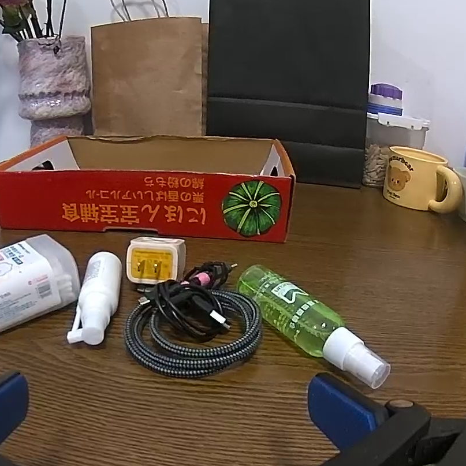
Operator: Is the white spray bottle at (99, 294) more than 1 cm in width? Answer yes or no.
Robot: Yes
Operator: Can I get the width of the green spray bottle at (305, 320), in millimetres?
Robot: 31 mm
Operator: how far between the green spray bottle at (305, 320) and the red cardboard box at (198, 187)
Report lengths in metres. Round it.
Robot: 0.20 m
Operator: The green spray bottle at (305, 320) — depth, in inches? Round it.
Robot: 10 in
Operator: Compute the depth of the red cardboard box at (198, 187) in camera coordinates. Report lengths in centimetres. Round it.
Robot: 41 cm
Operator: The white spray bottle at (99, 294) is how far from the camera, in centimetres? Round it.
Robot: 29 cm
